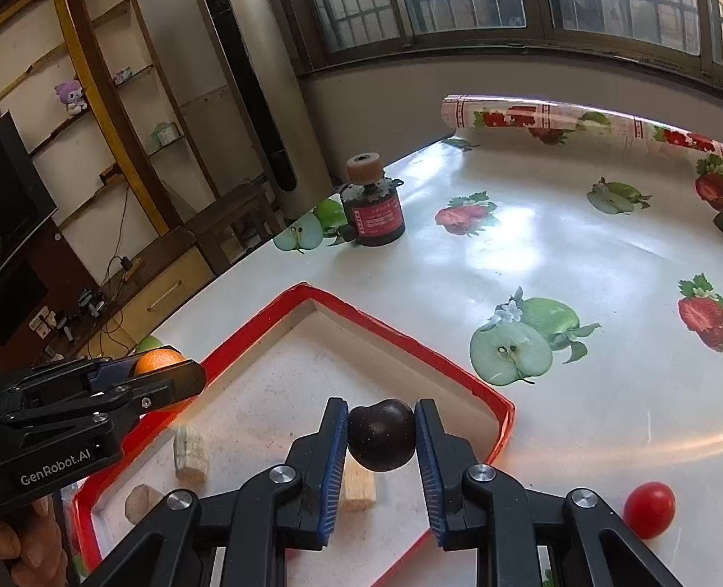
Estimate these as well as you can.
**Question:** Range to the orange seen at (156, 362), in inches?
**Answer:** 6.4 in

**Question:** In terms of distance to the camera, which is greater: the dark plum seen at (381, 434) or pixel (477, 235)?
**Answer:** Pixel (477, 235)

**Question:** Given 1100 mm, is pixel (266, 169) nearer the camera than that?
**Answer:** No

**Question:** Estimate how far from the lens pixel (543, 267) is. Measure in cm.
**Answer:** 27.2 cm

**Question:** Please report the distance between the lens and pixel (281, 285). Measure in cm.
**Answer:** 35.1 cm

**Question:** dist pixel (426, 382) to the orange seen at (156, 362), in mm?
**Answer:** 168 mm

